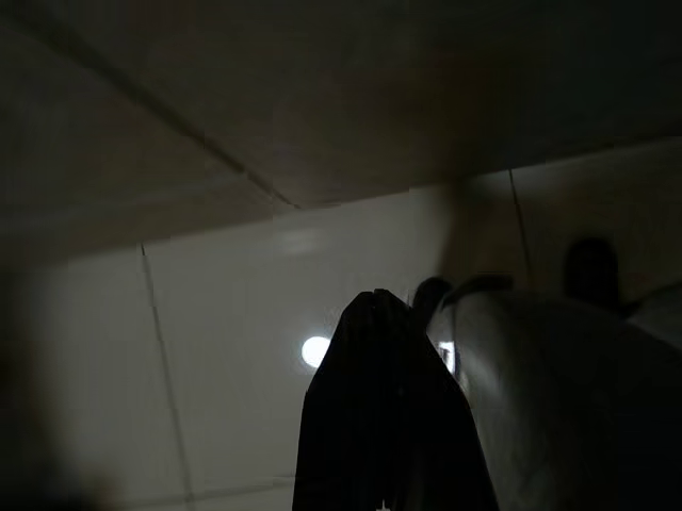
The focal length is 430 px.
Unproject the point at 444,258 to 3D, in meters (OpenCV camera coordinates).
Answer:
(0.157, 0.001, 0.627)

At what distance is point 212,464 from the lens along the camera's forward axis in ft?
2.346

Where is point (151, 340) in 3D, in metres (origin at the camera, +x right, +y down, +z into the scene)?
(-0.315, 0.140, 0.722)

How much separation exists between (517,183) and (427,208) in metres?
0.132

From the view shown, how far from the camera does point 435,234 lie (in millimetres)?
628

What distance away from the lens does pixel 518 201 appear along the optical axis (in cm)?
61.4

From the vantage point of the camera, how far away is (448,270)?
62.6 cm

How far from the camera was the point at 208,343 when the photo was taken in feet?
2.311

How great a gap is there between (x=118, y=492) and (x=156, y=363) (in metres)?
0.267

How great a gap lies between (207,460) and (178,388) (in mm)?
131

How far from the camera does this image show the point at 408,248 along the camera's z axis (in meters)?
0.634

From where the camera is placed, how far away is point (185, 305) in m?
0.707

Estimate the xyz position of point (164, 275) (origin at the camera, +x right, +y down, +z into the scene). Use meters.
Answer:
(-0.287, 0.030, 0.709)

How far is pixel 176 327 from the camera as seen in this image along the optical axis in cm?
71.2

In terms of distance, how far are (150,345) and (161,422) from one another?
0.443ft

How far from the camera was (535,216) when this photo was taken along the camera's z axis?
2.005ft
